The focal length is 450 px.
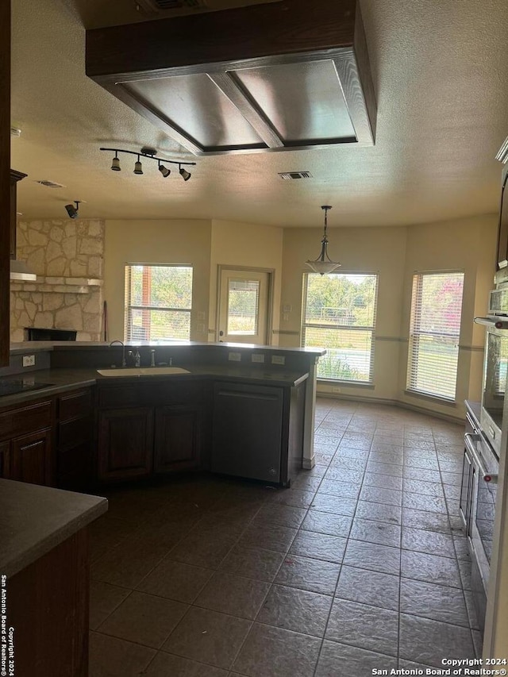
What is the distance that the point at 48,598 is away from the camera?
1165mm

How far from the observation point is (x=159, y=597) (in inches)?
89.7

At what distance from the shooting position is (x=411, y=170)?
385 cm

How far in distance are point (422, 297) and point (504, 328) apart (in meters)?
5.11

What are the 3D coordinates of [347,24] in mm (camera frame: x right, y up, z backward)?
(359, 1210, -1714)

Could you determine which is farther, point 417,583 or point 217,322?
point 217,322

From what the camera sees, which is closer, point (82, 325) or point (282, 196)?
point (282, 196)

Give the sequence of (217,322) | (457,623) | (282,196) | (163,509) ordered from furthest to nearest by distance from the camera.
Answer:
(217,322) > (282,196) > (163,509) > (457,623)

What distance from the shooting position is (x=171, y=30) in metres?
1.93

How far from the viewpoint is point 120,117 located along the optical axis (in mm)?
2975

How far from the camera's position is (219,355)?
4332 millimetres

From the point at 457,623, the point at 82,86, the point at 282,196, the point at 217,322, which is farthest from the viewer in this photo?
the point at 217,322

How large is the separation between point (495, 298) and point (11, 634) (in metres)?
2.52

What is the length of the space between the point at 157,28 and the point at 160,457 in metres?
2.87

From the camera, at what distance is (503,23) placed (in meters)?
1.85

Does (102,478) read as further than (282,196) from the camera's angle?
No

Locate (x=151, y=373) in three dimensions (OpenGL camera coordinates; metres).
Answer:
(-0.85, -0.29, -3.69)

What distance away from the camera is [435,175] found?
3.97m

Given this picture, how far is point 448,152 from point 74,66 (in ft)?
8.57

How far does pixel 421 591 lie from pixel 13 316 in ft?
23.6

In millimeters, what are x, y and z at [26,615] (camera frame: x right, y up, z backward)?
(-561, -683, -1099)

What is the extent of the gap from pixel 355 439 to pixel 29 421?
3532 mm

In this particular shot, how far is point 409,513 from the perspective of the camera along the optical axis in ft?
11.0
